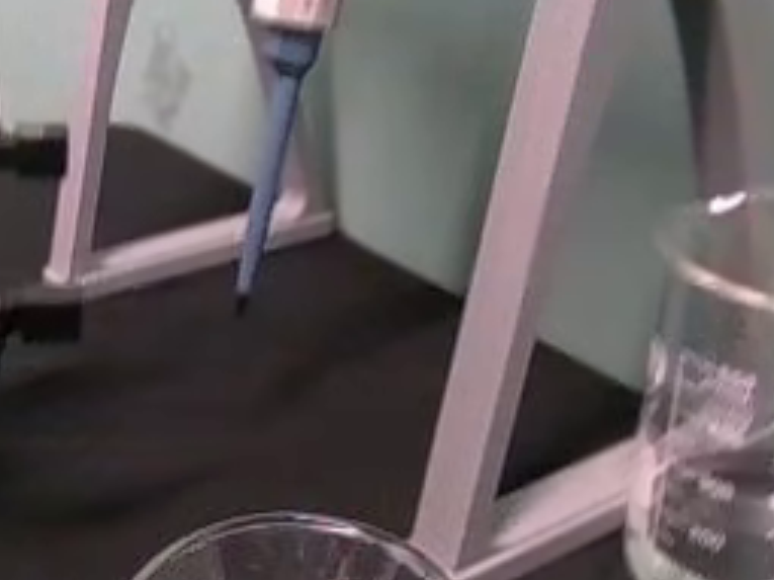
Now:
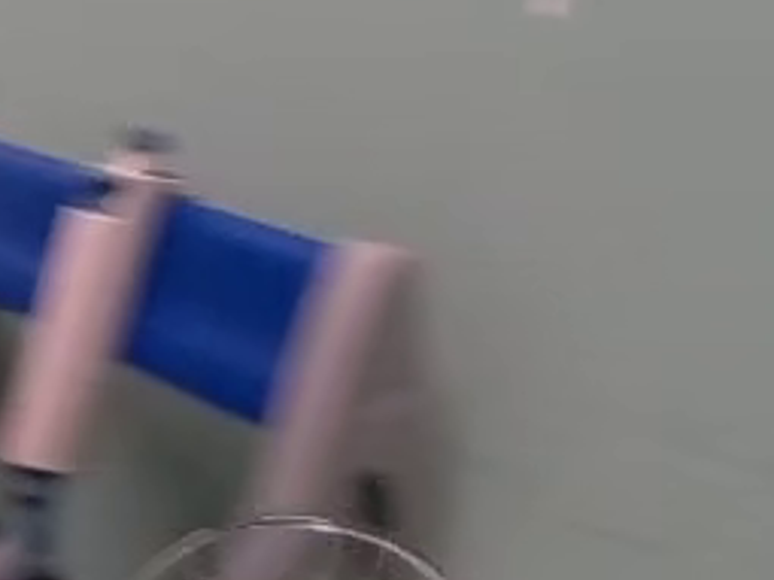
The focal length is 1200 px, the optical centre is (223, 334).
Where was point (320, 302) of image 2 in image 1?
out of view
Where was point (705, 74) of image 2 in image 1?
out of view
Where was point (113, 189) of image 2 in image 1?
out of view
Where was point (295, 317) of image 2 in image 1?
out of view
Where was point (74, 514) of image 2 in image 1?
[356, 162]
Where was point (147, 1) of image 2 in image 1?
out of view
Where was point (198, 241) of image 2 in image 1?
out of view
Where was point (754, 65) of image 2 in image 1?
out of view
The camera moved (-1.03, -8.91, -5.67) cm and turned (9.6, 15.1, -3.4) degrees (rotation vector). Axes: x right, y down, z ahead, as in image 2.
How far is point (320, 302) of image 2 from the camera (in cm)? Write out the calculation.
Match in image 1: out of view, so can't triangulate
Depth: about 40.2 cm
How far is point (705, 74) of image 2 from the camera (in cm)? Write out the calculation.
Match in image 1: out of view, so can't triangulate
Depth: about 39.9 cm
